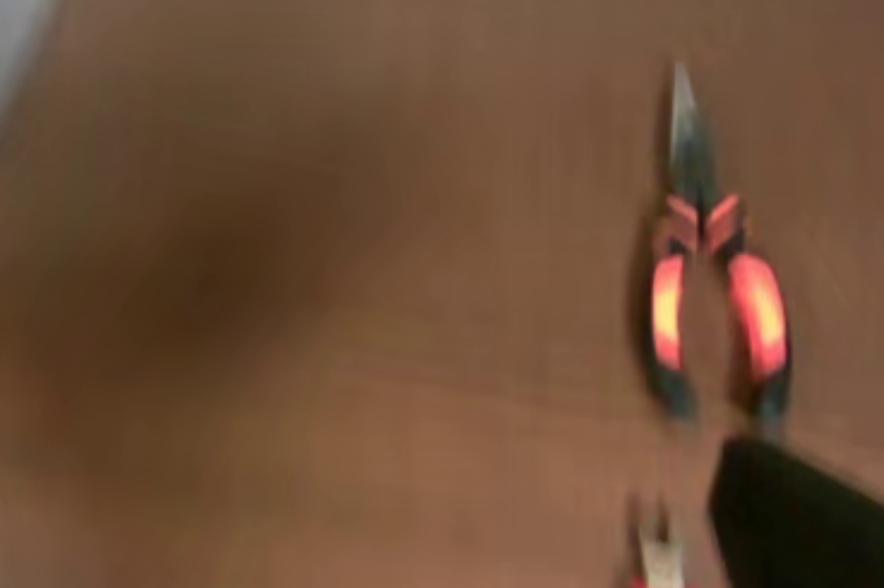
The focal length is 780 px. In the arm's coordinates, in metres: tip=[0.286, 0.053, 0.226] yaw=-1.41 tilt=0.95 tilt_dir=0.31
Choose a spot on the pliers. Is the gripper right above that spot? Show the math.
Pliers: at (705, 212)
Where the gripper would land: (464, 567)
Gap right in the image ≈ 0.113 m
Gap up in the image ≈ 0.135 m
Image right, in the arm's axes = (cos(yaw), sin(yaw)) = (cos(-1.41), sin(-1.41)) = (0.160, -0.987)
Image up, in the arm's axes = (-sin(yaw), cos(yaw)) = (0.987, 0.160)
Move = gap right · image right + gap up · image up = 0.113 · (0.160, -0.987) + 0.135 · (0.987, 0.160) = (0.151, -0.090) m
Goal = tip + move = (0.286, 0.053) + (0.151, -0.090) = (0.437, -0.037) m
Distance to move = √(0.151² + (-0.090)²) = 0.176 m
Lined up (within 0.02 m)? 0.176 ≥ 0.02, so no
